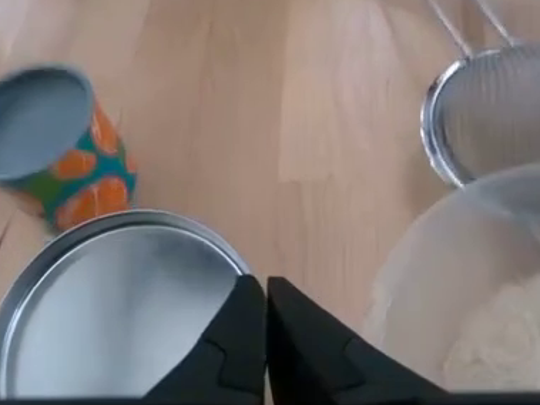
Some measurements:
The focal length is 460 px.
### Which is nearer to the camera, would you say: point 479,241 or point 381,332?
Point 381,332.

### How far back from the lens is point 173,40?
291 millimeters or so.

### Depth-wise, point 458,331 or point 261,70: which comes first?
Going with point 458,331.

